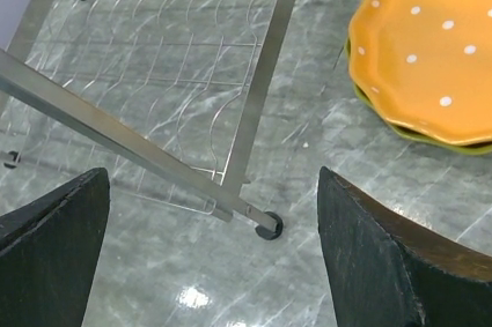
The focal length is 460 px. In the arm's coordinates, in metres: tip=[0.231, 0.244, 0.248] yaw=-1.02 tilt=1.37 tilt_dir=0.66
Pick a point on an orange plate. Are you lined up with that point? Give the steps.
Orange plate: pixel (468, 34)
Spot straight below the gripper: (380, 278)
Gap right in the picture ≈ 0.098 m
Gap up in the picture ≈ 0.169 m
Picture right, in the arm's axes = (cos(yaw), sin(yaw)) = (cos(-1.02), sin(-1.02)) = (0.523, -0.852)
Picture up, in the arm's axes = (-sin(yaw), cos(yaw)) = (0.852, 0.523)
Move = gap right × picture right + gap up × picture up = 0.098 × (0.523, -0.852) + 0.169 × (0.852, 0.523) = (0.195, 0.005) m
New position = tip + move = (0.231, 0.244) + (0.195, 0.005) = (0.426, 0.249) m
Distance to move = √(0.195² + 0.005²) = 0.195 m
Lined up (within 0.02 m)? 0.195 ≥ 0.02, so no
